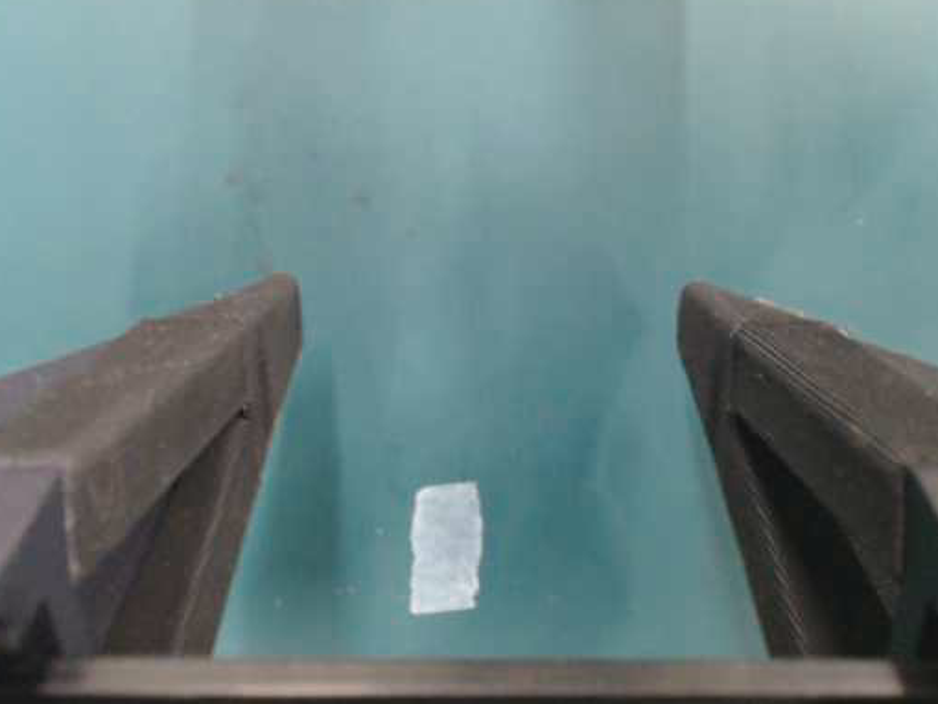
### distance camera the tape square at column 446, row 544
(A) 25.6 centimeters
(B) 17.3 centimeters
B

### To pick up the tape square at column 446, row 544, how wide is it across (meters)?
0.011 meters

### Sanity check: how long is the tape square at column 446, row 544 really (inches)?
0.7 inches

